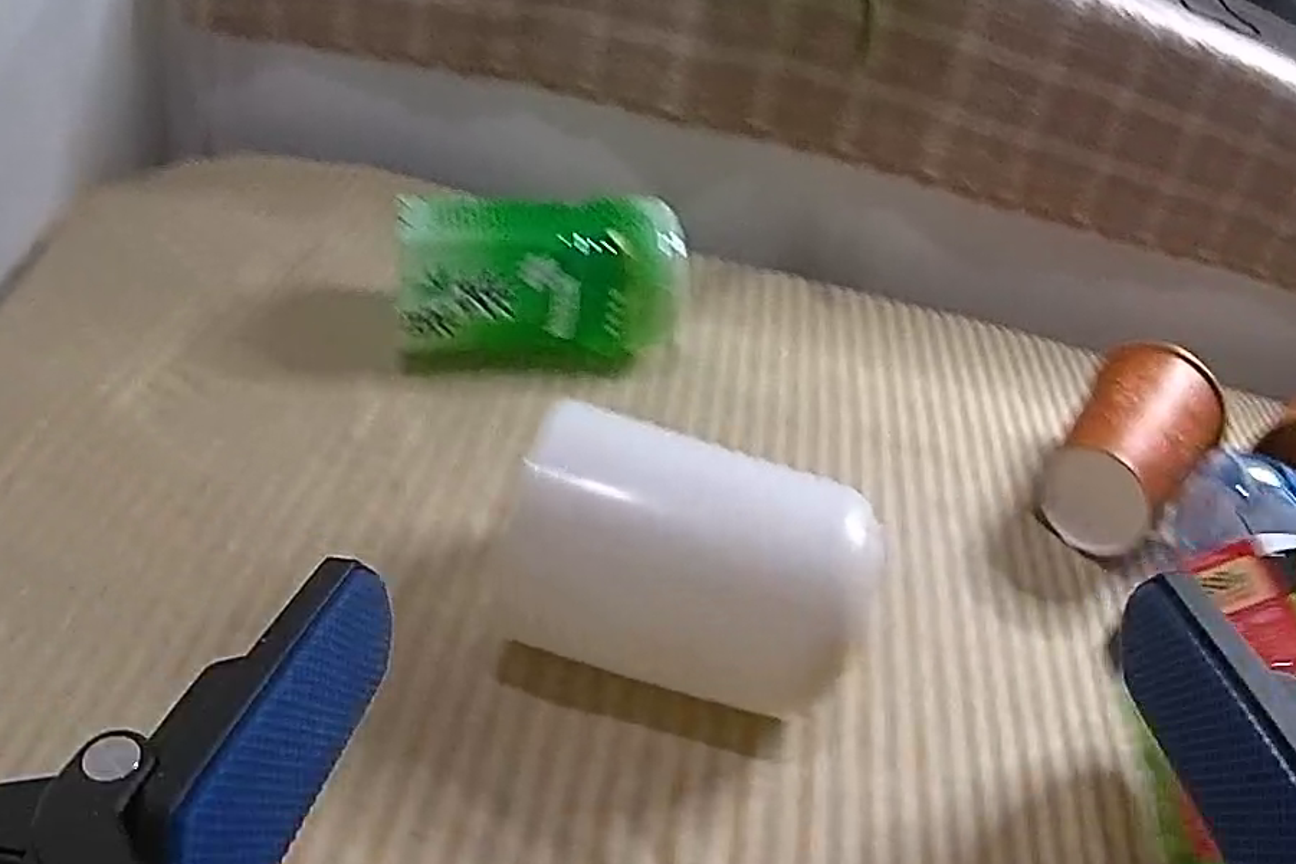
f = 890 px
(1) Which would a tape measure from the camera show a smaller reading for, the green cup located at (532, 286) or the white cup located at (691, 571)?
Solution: the white cup
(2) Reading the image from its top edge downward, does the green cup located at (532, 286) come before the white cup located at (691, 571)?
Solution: yes
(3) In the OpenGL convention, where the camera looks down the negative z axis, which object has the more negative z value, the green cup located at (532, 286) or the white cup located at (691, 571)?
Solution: the green cup
